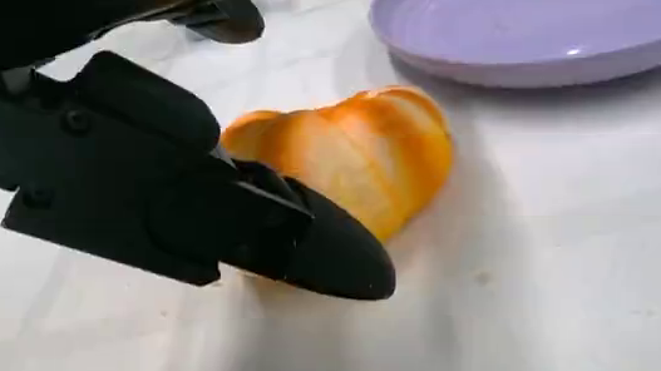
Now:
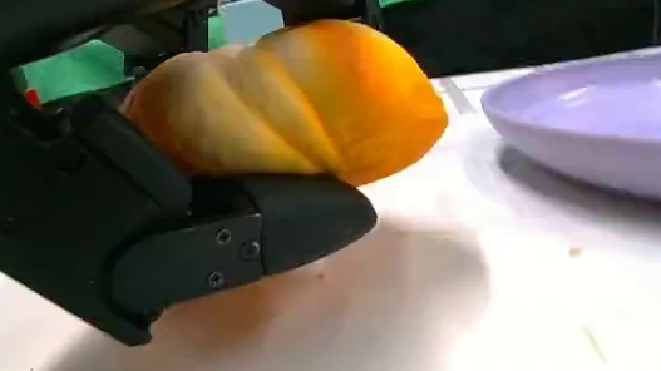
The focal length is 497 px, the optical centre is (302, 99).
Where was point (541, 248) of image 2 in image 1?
hidden
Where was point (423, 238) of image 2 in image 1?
hidden
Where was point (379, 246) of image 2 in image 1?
hidden
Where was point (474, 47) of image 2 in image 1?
out of view
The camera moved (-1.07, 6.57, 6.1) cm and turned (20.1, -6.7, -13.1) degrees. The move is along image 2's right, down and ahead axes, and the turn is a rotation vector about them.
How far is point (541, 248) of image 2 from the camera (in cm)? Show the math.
In image 1: hidden, so can't triangulate
Depth by eye ≈ 14.0 cm
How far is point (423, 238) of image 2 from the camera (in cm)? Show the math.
In image 1: hidden, so can't triangulate
Depth by eye ≈ 15.8 cm
